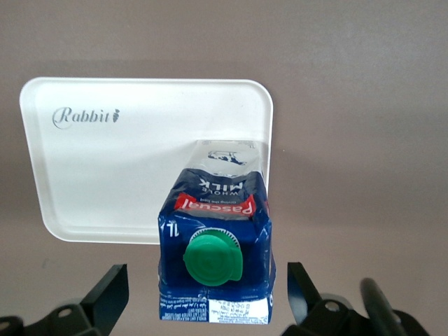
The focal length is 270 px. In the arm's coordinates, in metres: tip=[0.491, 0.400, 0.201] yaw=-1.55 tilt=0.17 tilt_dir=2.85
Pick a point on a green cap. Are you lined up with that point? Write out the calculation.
Green cap: pixel (213, 255)
Where the gripper would land: (207, 267)
Offset right in the image ≈ 0.004 m
Offset up in the image ≈ 0.012 m
Image right, in the arm's axes = (cos(yaw), sin(yaw)) = (cos(-1.55), sin(-1.55)) = (0.021, -1.000)
Image up, in the arm's axes = (-sin(yaw), cos(yaw)) = (1.000, 0.021)
Move = offset right × image right + offset up × image up = 0.004 × (0.021, -1.000) + 0.012 × (1.000, 0.021) = (0.012, -0.004) m
Target = tip + move = (0.491, 0.400) + (0.012, -0.004) = (0.503, 0.396) m
Length of the move = √(0.012² + (-0.004)²) = 0.013 m
Lined up (within 0.02 m)? 0.013 < 0.02, so yes
